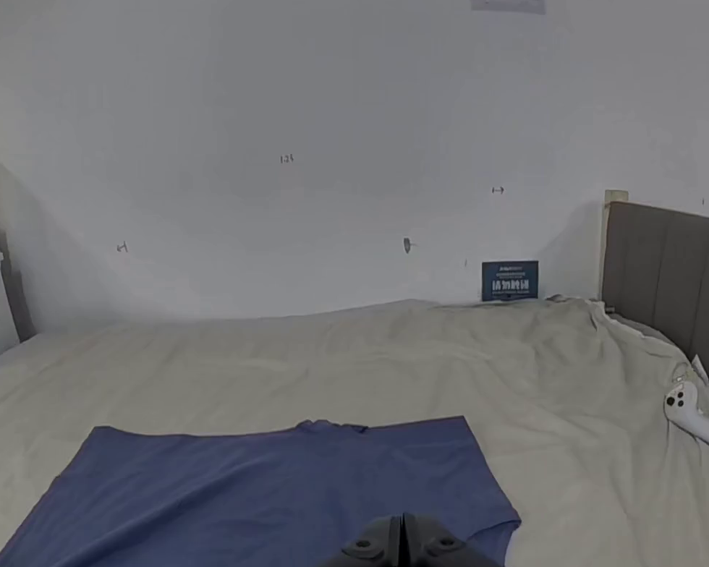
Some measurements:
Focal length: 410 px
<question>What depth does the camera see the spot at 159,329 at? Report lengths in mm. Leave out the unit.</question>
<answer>1190</answer>
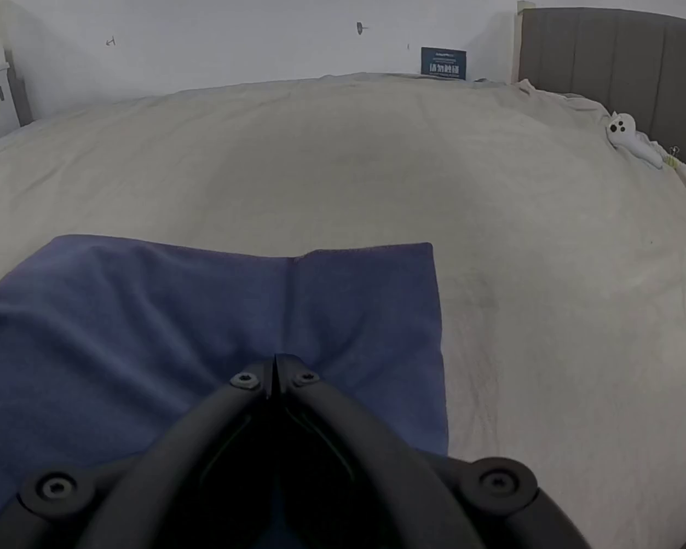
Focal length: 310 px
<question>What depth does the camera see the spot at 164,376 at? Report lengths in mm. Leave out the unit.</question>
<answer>121</answer>
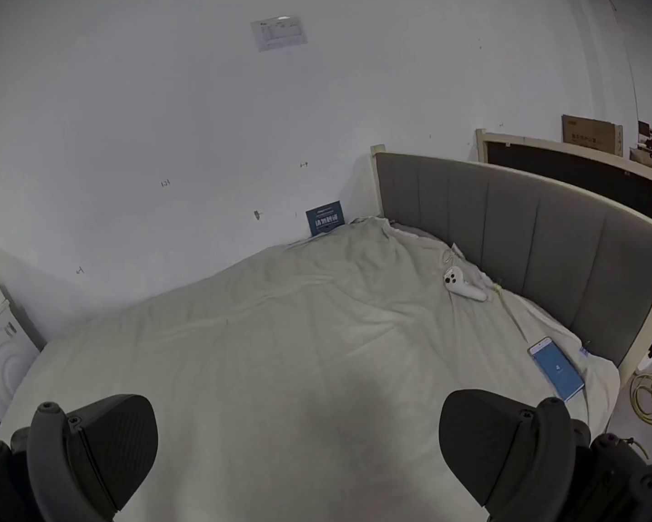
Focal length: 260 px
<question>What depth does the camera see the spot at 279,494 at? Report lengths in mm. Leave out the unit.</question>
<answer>311</answer>
